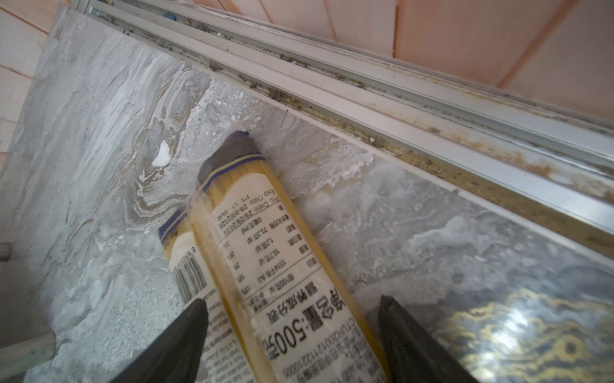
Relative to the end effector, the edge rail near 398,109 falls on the right.
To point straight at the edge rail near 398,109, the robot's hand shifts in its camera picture up.
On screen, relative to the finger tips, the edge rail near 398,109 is higher.
